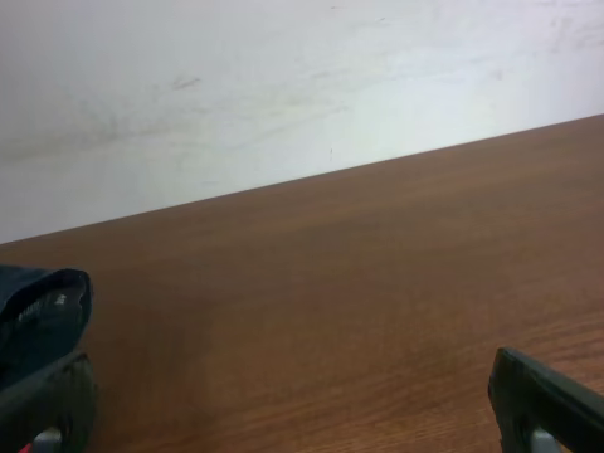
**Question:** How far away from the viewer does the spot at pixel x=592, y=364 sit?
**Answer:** 28.1 centimetres

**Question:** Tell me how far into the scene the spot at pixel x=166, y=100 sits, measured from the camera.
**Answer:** 55.2 centimetres

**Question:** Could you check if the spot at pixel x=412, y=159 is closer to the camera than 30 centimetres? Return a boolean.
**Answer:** False

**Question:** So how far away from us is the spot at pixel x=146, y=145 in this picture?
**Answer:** 57.4 centimetres

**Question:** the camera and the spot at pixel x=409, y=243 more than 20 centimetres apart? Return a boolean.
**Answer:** True

